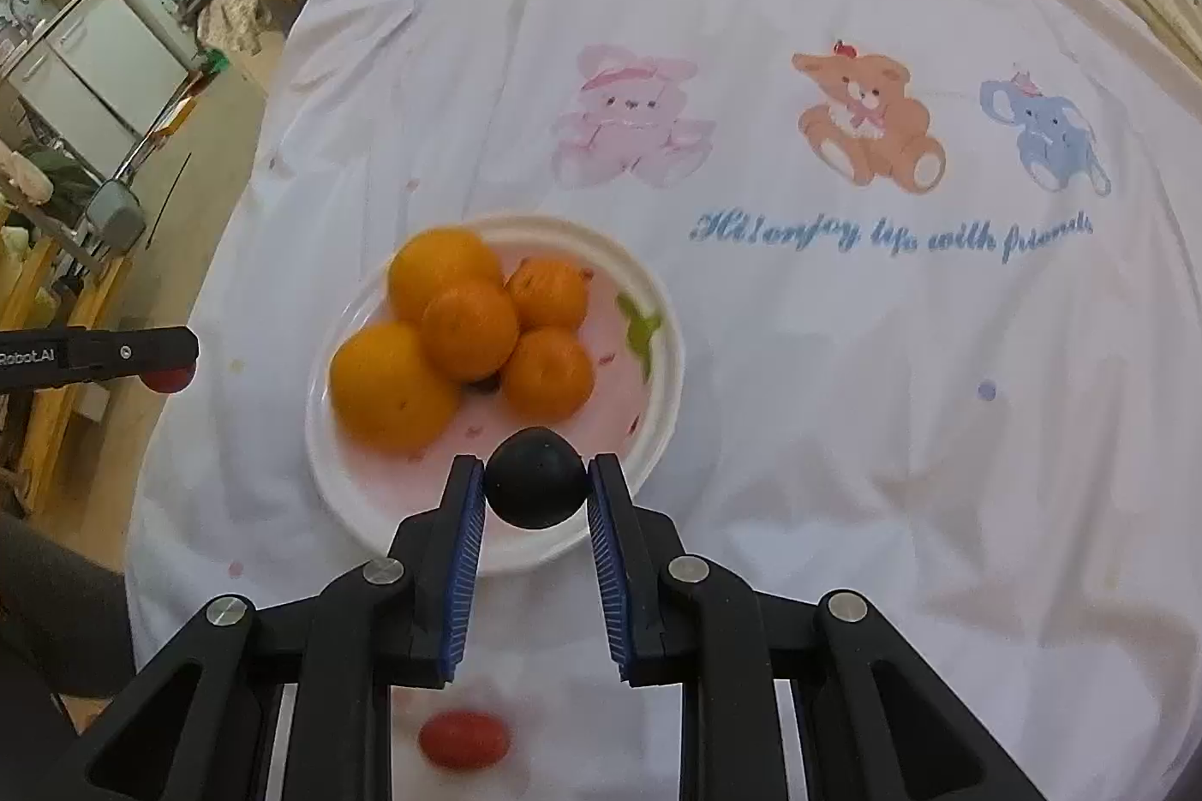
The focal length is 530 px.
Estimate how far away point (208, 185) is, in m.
1.425
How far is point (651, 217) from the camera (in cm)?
28.9
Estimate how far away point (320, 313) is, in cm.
31.1
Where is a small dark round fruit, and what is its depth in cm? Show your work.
Location: (536, 475)
Edges: (499, 517), (570, 445)
Apparent span = sqrt((570 - 499)^2 + (517 - 445)^2) = 101 px
Real span: about 2.4 cm
Distance = focal length * real span / apparent span = 530 * 2.4 / 101 = 12.6 cm
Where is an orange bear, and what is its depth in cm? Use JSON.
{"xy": [870, 124], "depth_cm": 27.1}
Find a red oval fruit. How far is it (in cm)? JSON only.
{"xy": [463, 738], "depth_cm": 16.6}
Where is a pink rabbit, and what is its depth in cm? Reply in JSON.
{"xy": [628, 117], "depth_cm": 32.9}
